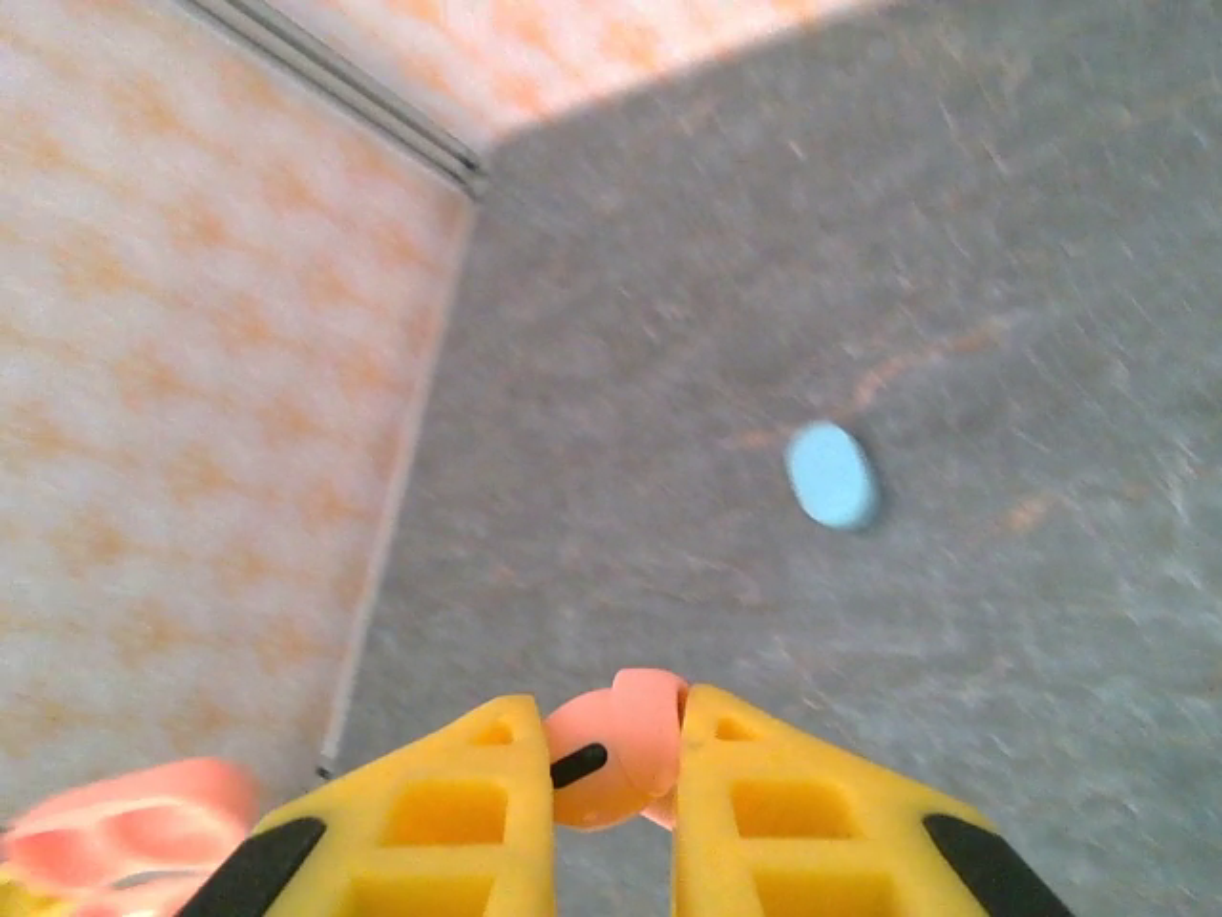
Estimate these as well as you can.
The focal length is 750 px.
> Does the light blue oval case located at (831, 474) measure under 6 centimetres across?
Yep
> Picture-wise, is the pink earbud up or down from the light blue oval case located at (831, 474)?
down
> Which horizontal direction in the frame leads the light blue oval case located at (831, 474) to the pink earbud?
left
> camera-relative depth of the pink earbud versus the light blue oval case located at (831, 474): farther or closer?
closer
